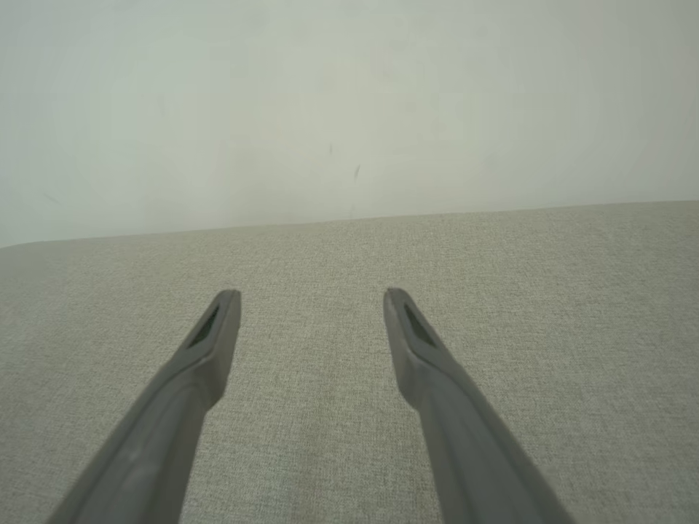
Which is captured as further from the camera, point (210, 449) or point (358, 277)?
point (358, 277)

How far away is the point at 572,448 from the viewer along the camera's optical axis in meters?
0.17

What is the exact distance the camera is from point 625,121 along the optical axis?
1.412 feet

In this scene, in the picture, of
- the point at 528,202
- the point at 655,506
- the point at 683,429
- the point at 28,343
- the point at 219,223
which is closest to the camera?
the point at 655,506

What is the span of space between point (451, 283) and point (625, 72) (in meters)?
0.35

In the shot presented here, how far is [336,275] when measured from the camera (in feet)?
0.95

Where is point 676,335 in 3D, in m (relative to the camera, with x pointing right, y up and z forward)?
(0.187, -0.042, 0.211)

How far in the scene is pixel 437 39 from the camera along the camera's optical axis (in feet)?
1.33

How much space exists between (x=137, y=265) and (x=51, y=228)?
0.47 meters

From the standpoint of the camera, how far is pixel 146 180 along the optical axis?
549 millimetres

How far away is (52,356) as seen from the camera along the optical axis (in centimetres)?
24.6

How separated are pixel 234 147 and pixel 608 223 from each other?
0.45m

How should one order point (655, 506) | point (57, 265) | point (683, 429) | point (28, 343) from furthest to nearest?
point (57, 265)
point (28, 343)
point (683, 429)
point (655, 506)

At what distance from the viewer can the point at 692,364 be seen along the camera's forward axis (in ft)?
0.64

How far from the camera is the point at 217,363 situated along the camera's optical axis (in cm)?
8.1

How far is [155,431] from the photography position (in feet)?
0.20

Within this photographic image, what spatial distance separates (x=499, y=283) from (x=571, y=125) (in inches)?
11.79

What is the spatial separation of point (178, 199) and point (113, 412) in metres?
0.43

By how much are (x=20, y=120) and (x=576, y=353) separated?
77.2 centimetres

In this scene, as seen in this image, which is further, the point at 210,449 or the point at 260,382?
the point at 260,382

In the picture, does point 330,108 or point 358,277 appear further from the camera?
point 330,108

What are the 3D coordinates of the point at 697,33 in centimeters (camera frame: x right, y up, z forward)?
(36.6, 23.9, 37.3)

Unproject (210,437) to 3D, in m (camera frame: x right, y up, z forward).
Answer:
(-0.074, -0.094, 0.185)
